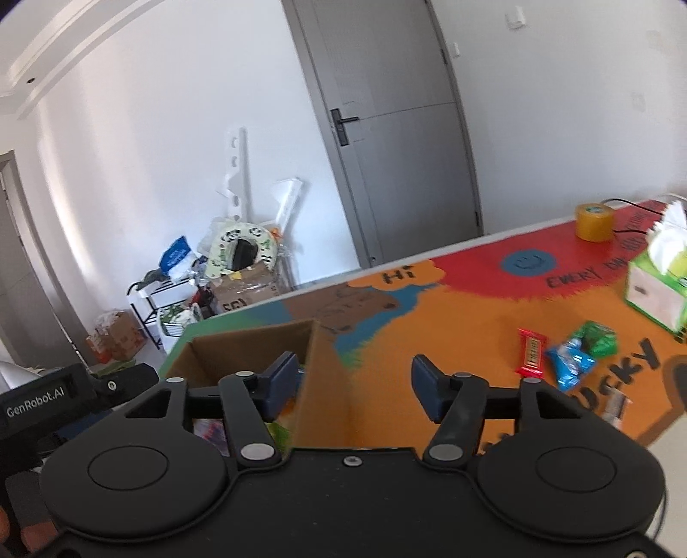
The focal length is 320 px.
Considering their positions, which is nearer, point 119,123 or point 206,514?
point 206,514

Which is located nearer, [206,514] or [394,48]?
[206,514]

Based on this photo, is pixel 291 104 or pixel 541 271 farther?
pixel 291 104

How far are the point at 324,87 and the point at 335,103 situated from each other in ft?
0.385

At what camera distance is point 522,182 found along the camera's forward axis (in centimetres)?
130.5

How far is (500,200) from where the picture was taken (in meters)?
1.611

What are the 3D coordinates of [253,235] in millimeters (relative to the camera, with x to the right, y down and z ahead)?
(-513, -252, 1603)

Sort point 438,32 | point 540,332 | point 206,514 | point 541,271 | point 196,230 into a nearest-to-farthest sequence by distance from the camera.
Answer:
point 206,514, point 540,332, point 541,271, point 438,32, point 196,230

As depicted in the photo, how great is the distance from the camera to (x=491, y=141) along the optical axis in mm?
1463

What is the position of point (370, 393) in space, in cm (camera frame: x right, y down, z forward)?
(1.8, 11.5, 32.7)

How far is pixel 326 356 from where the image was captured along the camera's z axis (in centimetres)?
27.4

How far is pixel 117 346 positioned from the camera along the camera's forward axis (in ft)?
6.305

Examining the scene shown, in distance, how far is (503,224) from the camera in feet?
5.467

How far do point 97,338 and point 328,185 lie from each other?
2.131 m

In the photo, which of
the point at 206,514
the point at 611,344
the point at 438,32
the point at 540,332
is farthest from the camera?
the point at 438,32

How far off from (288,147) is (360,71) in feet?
2.018

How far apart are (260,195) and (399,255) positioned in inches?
37.43

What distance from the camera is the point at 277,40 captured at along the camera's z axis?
1.420 m

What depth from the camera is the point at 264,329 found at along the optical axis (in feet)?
0.971

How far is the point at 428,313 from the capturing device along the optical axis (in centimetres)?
42.3

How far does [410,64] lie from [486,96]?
52.3 cm

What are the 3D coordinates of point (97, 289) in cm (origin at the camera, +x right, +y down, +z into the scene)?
(-206.1, 4.4, 199.5)

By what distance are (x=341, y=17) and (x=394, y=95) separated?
0.593 metres
